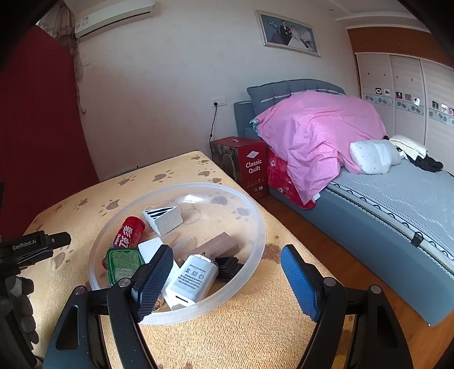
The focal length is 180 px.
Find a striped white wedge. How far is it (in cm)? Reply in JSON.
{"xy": [165, 218], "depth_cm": 22.9}
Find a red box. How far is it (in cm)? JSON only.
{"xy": [244, 165], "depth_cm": 135.8}
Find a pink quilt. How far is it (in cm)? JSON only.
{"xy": [318, 130], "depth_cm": 90.0}
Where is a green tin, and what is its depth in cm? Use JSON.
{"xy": [122, 265], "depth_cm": 14.8}
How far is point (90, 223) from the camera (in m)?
0.285
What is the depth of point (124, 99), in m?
1.218
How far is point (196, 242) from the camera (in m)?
0.217
